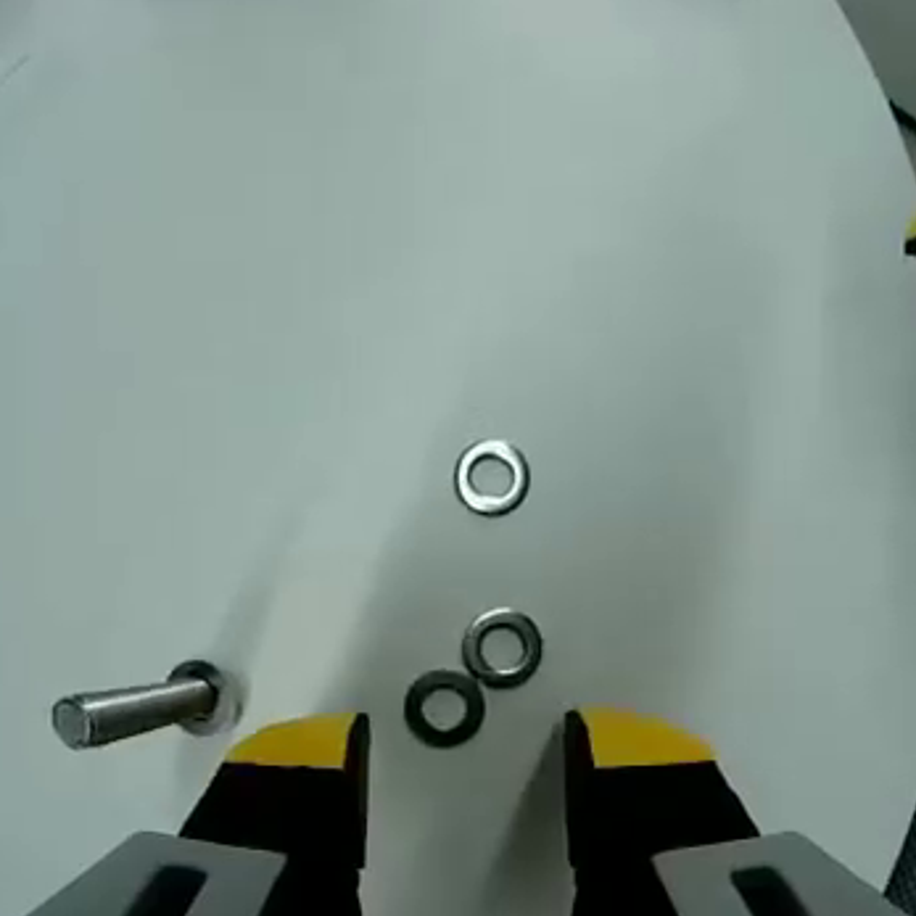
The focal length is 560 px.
- gripper aperture needed for the small metal washer at pixel (x=505, y=619)?
- 1.9 centimetres
- What's the distance to the small metal washer at pixel (x=505, y=619) from the camera position?
Options: 13.2 centimetres | 22.5 centimetres
- 13.2 centimetres
